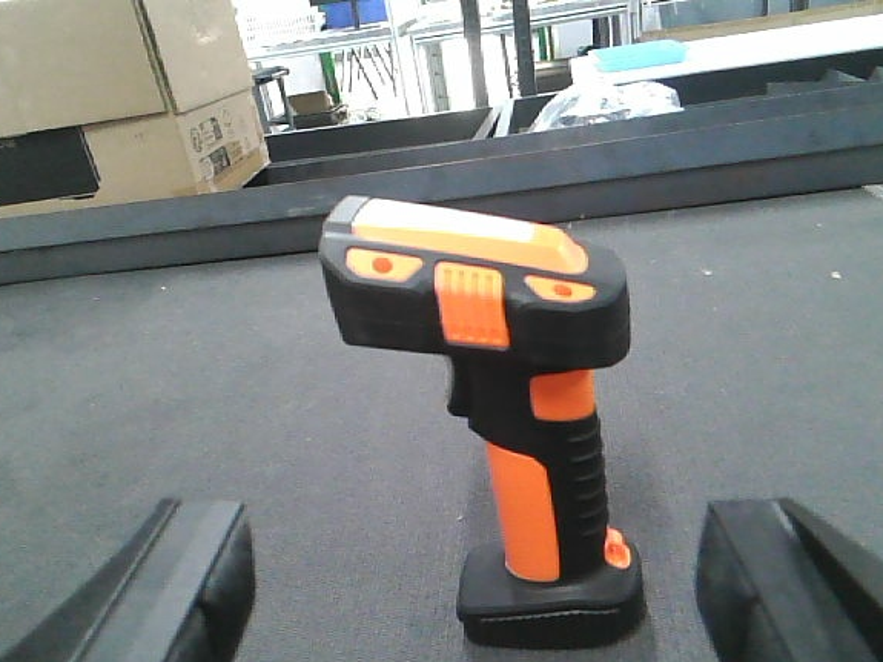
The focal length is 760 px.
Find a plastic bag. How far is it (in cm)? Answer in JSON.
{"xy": [582, 103], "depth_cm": 154.3}
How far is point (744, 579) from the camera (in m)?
0.09
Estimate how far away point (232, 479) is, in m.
0.47
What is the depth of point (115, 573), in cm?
9.3
